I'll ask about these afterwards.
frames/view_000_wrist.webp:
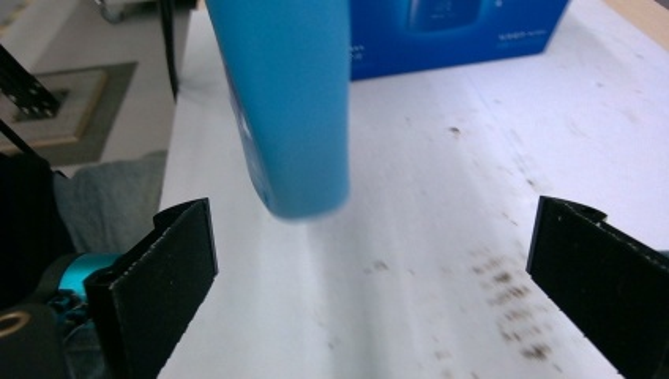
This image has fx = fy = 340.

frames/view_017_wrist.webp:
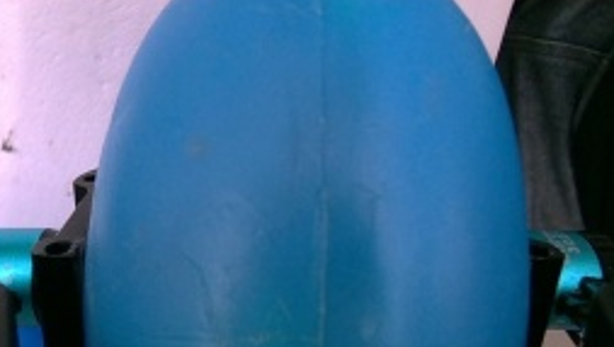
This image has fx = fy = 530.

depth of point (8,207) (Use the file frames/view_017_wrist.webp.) 0.281 meters
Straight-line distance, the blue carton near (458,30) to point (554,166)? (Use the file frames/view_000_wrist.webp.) 0.149 meters
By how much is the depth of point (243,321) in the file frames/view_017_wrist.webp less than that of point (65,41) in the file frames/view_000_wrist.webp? 1.617 meters
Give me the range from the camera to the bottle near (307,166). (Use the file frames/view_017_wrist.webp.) 0.069 meters
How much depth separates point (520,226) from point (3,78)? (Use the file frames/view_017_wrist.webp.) 0.182 meters
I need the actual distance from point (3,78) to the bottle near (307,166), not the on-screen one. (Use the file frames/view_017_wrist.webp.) 0.256 meters
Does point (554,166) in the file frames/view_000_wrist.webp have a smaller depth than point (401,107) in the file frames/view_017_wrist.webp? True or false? False
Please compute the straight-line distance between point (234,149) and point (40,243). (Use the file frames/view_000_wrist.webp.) 0.199 meters
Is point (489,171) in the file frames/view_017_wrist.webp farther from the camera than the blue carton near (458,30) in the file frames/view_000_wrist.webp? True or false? False
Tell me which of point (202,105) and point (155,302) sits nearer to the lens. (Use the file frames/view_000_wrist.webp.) Point (155,302)
